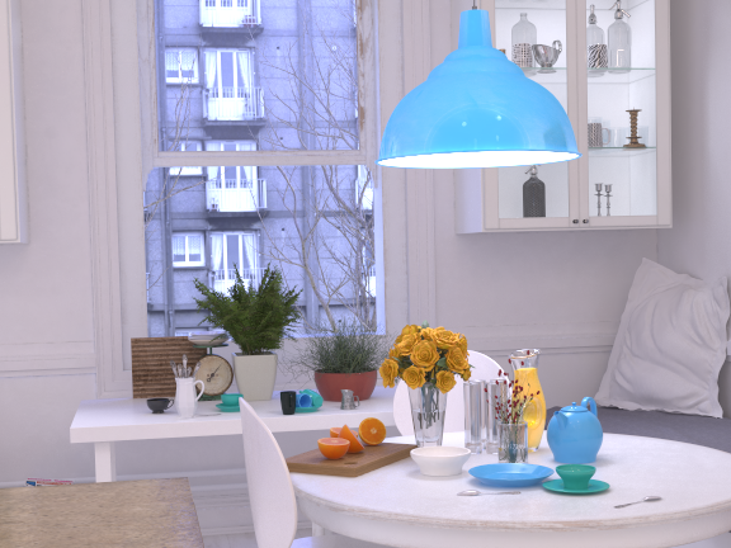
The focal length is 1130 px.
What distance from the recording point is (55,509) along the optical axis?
1442 mm

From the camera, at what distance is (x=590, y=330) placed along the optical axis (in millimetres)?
5050

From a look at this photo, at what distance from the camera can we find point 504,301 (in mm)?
4977

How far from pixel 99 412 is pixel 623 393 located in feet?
7.14

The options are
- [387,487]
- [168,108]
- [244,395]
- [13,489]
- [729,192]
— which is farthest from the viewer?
[168,108]

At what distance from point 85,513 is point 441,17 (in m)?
3.82

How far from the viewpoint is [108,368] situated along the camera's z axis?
463cm

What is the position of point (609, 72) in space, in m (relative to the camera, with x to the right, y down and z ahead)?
(1.00, -0.82, 4.64)

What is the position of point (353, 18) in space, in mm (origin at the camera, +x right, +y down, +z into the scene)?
(-54, -1120, 4977)

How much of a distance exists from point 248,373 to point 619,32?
6.75ft

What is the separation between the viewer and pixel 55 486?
5.22 feet

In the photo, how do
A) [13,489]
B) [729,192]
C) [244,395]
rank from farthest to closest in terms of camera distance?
[729,192] > [244,395] > [13,489]

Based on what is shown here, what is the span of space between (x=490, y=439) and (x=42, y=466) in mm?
2371

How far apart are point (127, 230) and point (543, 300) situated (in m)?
1.84

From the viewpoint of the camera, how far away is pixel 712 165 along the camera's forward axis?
4.62 metres

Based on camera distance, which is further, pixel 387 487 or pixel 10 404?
pixel 10 404

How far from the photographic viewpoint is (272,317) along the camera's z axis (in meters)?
4.19

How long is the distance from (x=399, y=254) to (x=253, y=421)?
255cm

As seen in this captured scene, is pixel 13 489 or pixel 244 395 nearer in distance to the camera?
pixel 13 489

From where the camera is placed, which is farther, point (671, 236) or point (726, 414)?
point (671, 236)

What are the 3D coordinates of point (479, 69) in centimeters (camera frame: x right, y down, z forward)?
(30, -54, 298)

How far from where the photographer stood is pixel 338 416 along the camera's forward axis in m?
3.80

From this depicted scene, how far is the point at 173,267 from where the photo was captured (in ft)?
26.2
